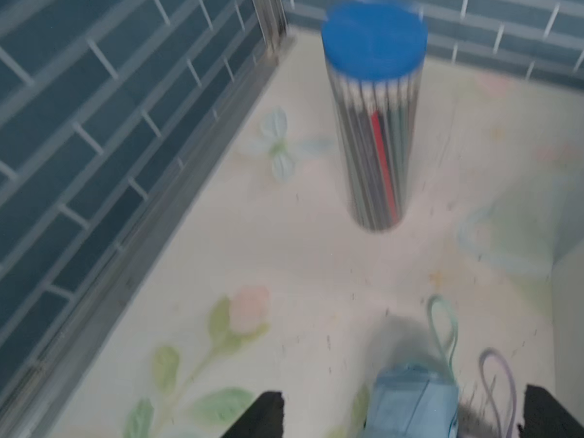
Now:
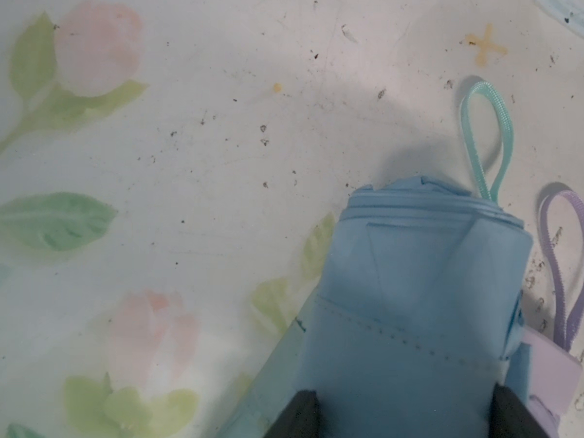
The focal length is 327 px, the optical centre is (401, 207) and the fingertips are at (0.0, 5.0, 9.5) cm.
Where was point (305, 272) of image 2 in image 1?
[353, 420]
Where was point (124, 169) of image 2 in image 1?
[259, 370]
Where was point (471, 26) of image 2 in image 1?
[430, 269]
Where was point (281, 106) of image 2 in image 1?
[336, 326]
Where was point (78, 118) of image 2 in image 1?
[237, 346]
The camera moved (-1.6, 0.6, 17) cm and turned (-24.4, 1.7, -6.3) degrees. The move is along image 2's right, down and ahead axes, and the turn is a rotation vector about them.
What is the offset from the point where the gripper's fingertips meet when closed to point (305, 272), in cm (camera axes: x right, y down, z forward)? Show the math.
Match in image 1: (353, 420)
Lens distortion: small, but non-square pixels can throw off triangulation
Estimated depth ≈ 15.8 cm
Right of the camera ≈ -4.6 cm
Down from the camera ≈ 2.9 cm
Offset = (right, down, depth) − fingertips = (-4.6, 2.9, 15.8) − (0.0, 5.0, 9.5) = (-4.6, -2.1, 6.3) cm
If I closed now, would that point be between the fingertips? no
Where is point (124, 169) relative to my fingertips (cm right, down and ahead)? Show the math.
Match in image 1: (259, 370)
Lens distortion: small
Without the rotation = (259, 370) rotated by (24.4, -1.7, 6.3) degrees = (253, 205)
Disparity in x = 253 − 124 = 129 px
Pixels from centre = 253 − 401 = -148 px
Depth = (focal length × move right − pixels from centre × move ahead) ÷ disparity = (327 × (-1.6) − (-148) × 17) ÷ 129 = (-523.2 − (-2516)) ÷ 129 = 1992.8 ÷ 129 = 15.4 cm
Right of the camera = (x − centre x) × depth ÷ focal length = (124 − 401) × 15.4 ÷ 327 = -13.0 cm
Down from the camera = (y − centre y) × depth ÷ focal length = (169 − 207) × 15.4 ÷ 327 = -1.8 cm
Offset = (right, down, depth) − fingertips = (-13.0, -1.8, 15.4) − (0.0, 5.0, 9.5) = (-13.0, -6.8, 5.9) cm
If I closed now, would that point be between the fingertips? no
